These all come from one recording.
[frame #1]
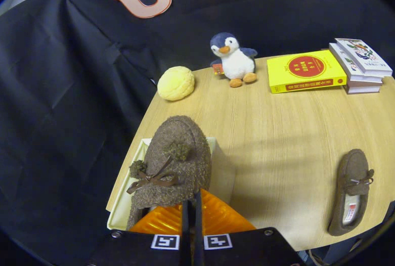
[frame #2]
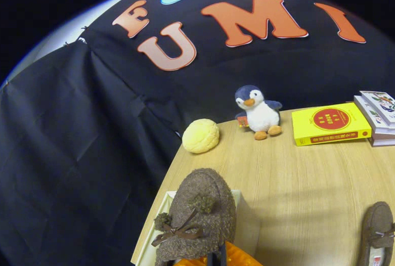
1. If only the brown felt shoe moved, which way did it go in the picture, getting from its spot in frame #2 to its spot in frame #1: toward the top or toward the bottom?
toward the top
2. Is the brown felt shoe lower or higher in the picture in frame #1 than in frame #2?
higher
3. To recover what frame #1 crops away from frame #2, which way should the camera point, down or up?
up
